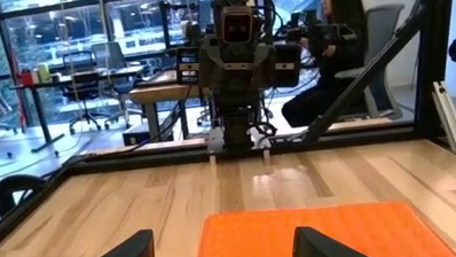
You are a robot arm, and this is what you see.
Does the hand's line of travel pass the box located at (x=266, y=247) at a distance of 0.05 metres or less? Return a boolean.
False
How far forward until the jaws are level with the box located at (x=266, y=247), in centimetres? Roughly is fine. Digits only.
19
